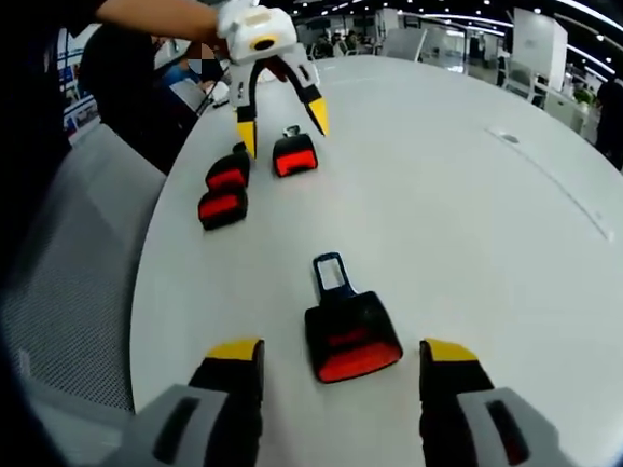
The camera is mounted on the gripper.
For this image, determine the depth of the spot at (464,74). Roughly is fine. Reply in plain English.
The spot at (464,74) is at a depth of 69cm.
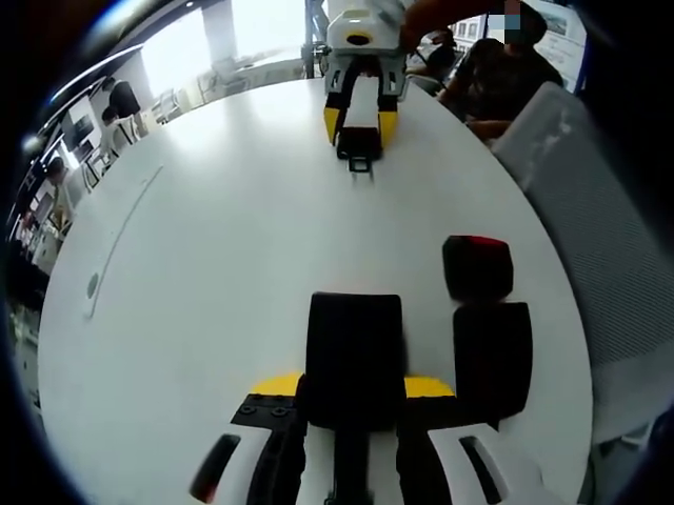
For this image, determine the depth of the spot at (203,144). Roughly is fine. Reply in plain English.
The spot at (203,144) is at a depth of 28cm.
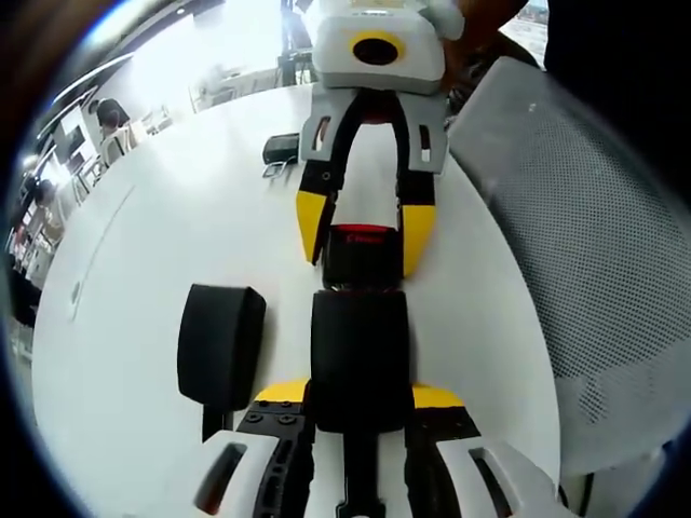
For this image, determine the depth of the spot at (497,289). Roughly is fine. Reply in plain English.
The spot at (497,289) is at a depth of 16cm.
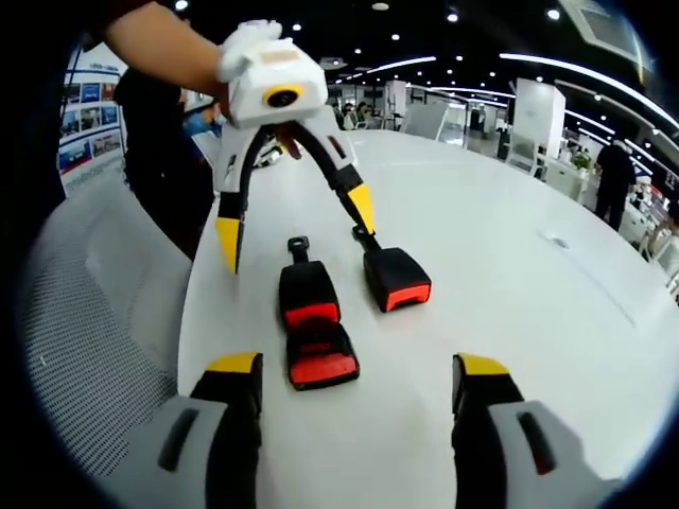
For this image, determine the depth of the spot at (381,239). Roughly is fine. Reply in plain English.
The spot at (381,239) is at a depth of 30cm.
